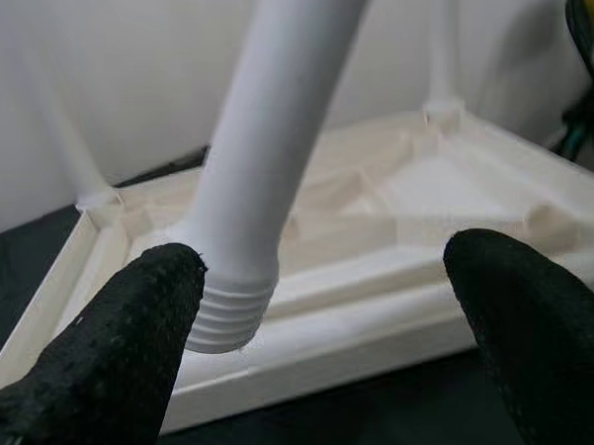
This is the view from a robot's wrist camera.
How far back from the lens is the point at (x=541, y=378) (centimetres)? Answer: 6.7 centimetres
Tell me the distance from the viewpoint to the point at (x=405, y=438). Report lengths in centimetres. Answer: 20.6 centimetres
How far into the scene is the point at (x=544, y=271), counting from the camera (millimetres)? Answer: 73 millimetres
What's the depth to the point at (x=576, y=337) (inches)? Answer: 2.4 inches
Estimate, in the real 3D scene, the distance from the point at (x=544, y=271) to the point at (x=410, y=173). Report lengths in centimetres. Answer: 37.2 centimetres
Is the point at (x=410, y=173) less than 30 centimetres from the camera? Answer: no
